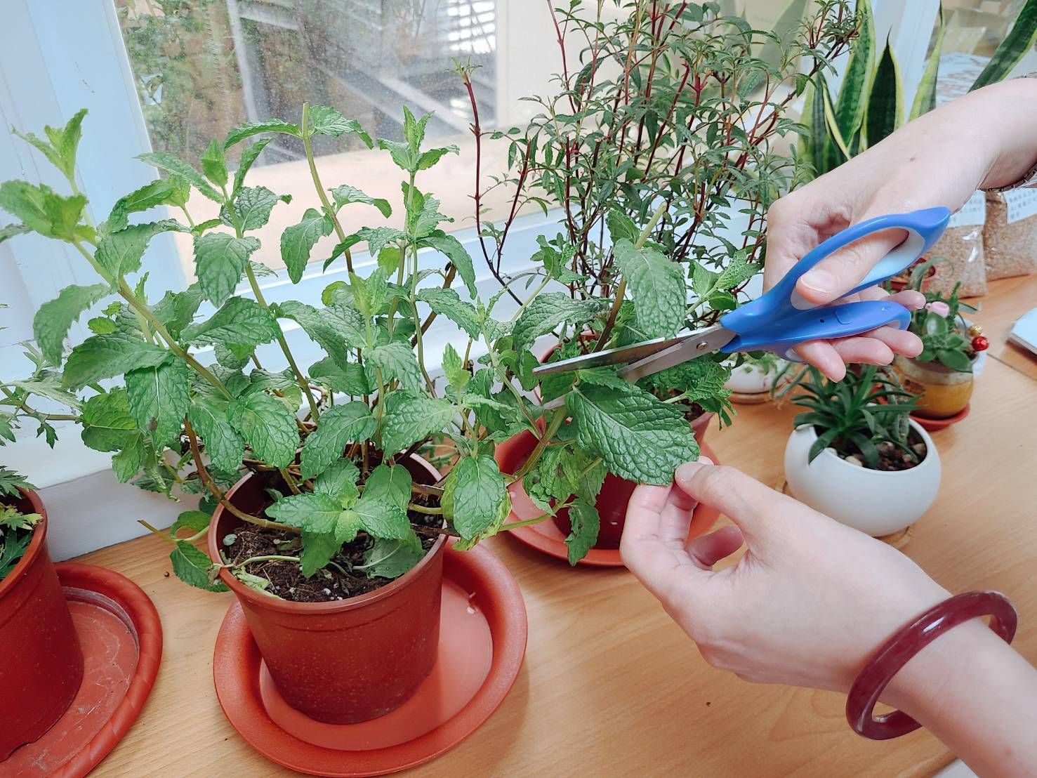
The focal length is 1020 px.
Would the white ceramic pot at column 862, row 486 go between two walls 20 cm apart?
Yes

Give your best guess for how wide the terracotta plastic plant pot at column 343, row 632 is. A rough figure will do.
For the terracotta plastic plant pot at column 343, row 632, the width is 14 cm.

I'd like the real length of the scissors, please. A rough figure will do.
Tip to tip, the scissors measures about 21 cm.

Let me know the length of the small red saucer at column 593, row 557. A rough figure will do.
The estimate for the length of the small red saucer at column 593, row 557 is 14 cm.

Which of the terracotta plastic plant pot at column 343, row 632 or the white ceramic pot at column 862, row 486 is the shorter distance from the camera?
Depth-wise, of the terracotta plastic plant pot at column 343, row 632 and the white ceramic pot at column 862, row 486, the nearer is the terracotta plastic plant pot.

What's the distance from my viewpoint to the red bangle bracelet? A rough figure will do.
The red bangle bracelet has a depth from the camera of 44 cm.

So how long's the red bangle bracelet? A rough figure will do.
The longest measurement of the red bangle bracelet is around 9 cm.

How far does the red bangle bracelet at column 908, row 649 sit from the white ceramic pot at column 862, row 486? A rough figure will do.
A string stretched from the white ceramic pot at column 862, row 486 to the red bangle bracelet at column 908, row 649 would measure 22 cm.

